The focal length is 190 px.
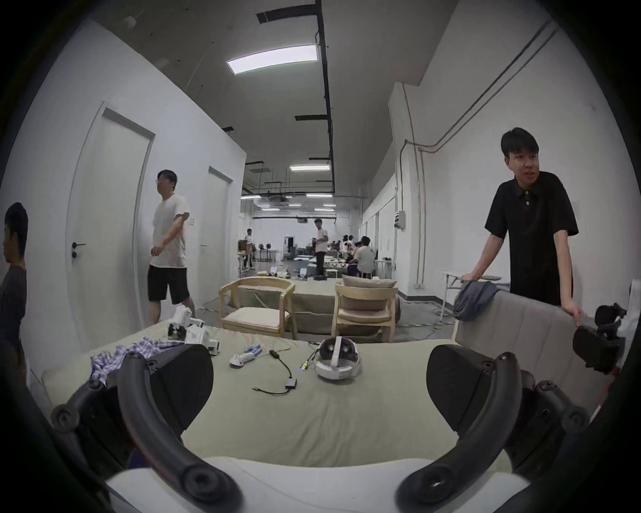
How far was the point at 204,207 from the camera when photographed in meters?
2.655

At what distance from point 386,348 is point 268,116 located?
6.594m

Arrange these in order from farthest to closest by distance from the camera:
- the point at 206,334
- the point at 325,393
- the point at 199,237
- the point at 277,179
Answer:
the point at 277,179
the point at 199,237
the point at 206,334
the point at 325,393

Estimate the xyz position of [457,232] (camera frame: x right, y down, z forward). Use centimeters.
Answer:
(237.7, -42.8, 273.5)

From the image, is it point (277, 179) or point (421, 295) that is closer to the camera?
point (421, 295)

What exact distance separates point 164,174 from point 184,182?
0.860 meters

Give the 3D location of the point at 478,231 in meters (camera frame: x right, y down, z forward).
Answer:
(2.333, -0.385, 2.169)

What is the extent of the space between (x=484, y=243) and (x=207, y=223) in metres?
4.265

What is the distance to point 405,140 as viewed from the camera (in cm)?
337.3

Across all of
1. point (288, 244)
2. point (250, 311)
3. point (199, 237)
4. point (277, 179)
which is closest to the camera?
point (250, 311)

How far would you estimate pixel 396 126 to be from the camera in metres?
3.856

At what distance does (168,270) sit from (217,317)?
1.170m

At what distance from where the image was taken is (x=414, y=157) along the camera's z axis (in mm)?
3395

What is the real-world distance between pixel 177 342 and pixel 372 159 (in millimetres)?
8421

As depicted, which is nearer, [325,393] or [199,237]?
[325,393]

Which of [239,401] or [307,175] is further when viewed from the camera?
[307,175]

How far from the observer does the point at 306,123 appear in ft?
17.432

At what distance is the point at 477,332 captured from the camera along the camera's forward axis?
72.6 centimetres

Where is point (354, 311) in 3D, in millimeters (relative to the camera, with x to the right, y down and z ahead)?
(300, 488, 1642)

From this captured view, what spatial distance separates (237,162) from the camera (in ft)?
11.046

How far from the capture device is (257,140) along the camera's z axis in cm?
616.8

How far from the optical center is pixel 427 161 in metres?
3.343

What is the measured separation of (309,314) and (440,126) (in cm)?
427.7
